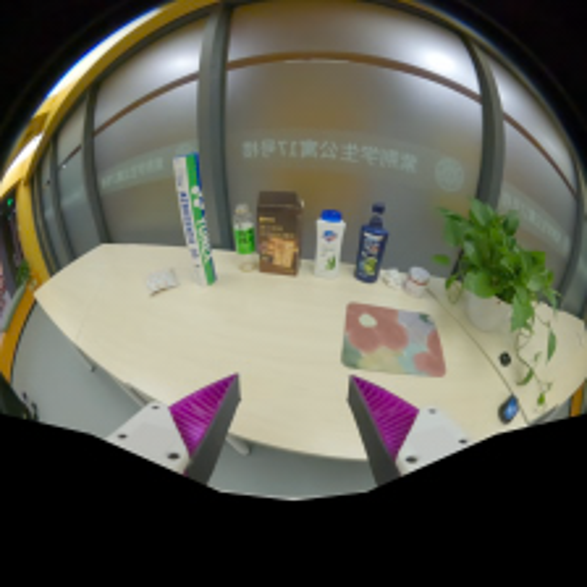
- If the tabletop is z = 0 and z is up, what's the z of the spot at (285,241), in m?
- It's 0.12 m up.
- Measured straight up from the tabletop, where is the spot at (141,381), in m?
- Its height is 0.00 m.
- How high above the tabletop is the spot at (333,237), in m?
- It's 0.14 m up.
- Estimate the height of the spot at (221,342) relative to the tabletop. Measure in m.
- Its height is 0.00 m.
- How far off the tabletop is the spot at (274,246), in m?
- It's 0.10 m up.
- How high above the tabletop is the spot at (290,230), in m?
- Its height is 0.15 m.
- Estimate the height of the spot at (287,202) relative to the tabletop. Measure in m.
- It's 0.23 m up.
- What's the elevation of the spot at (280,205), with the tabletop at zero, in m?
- It's 0.23 m up.
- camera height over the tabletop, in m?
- It's 0.40 m up.
